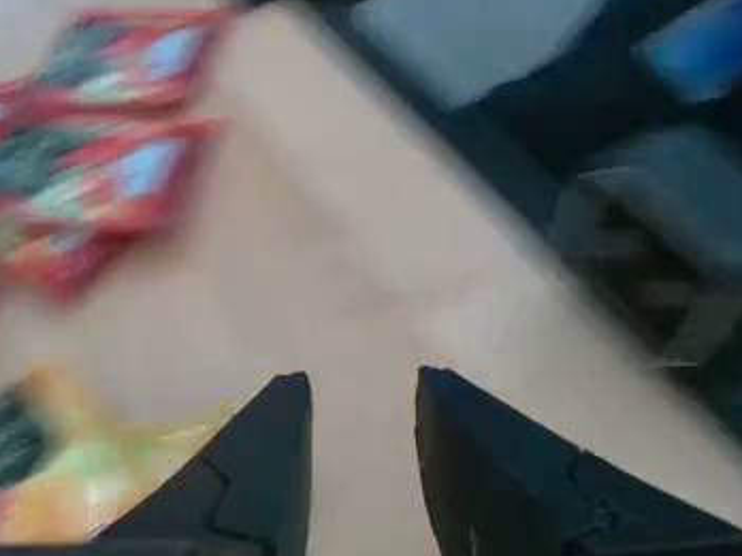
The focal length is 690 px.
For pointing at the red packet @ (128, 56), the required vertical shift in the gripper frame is up.
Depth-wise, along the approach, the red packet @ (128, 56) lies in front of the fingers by 213 millimetres.
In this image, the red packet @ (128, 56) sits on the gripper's left.
